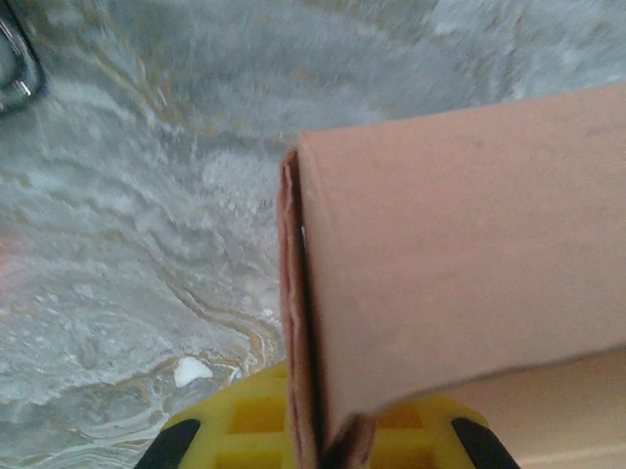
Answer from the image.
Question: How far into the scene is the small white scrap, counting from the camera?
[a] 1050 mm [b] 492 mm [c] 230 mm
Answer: [c] 230 mm

